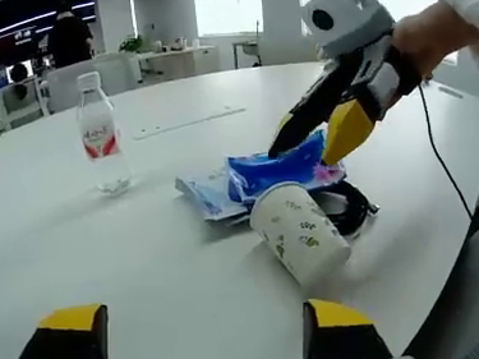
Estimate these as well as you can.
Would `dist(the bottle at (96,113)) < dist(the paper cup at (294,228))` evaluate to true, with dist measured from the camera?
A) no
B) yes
A)
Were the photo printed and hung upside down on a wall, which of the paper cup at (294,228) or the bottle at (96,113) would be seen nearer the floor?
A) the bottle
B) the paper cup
A)
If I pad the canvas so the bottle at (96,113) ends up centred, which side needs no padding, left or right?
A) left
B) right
B)
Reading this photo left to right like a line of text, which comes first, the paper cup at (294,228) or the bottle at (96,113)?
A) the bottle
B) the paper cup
A)
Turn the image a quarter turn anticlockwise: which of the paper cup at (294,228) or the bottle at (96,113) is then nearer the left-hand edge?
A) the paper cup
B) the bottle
B)
